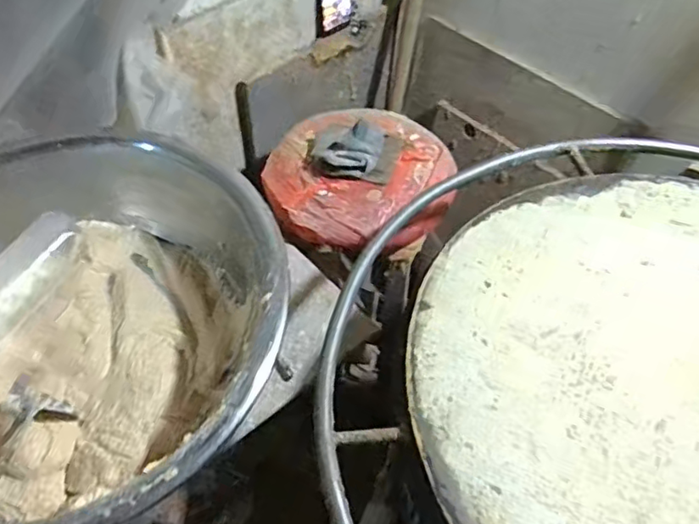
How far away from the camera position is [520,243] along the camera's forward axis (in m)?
0.75

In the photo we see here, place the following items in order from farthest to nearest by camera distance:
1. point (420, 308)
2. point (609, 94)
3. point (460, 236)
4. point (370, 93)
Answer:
point (370, 93), point (609, 94), point (460, 236), point (420, 308)

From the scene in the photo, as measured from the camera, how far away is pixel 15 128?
826 mm

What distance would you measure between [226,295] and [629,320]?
529 millimetres

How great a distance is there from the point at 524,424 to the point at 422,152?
0.55 meters

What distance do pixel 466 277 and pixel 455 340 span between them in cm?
8.8

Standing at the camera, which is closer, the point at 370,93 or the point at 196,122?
the point at 196,122

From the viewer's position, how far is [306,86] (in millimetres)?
1229

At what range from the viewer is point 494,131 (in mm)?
1316

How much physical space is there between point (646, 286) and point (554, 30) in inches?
25.13

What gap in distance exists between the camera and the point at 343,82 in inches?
51.52

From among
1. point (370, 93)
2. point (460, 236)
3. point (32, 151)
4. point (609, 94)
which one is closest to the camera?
point (460, 236)

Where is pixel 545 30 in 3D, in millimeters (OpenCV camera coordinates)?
(366, -444, 1168)

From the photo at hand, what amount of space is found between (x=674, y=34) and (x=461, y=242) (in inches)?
22.69

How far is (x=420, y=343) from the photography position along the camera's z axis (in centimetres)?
65.5

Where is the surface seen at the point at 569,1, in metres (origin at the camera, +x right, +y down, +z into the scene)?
(0.393, -0.478, 1.122)

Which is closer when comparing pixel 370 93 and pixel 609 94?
pixel 609 94

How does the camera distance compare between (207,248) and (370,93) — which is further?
(370,93)

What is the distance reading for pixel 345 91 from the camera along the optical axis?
4.378 feet

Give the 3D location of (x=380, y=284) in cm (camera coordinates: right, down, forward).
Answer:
(4.9, 3.8, 106.4)

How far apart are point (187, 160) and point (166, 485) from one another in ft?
1.43

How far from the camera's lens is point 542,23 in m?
1.17

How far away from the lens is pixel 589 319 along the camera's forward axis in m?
0.69
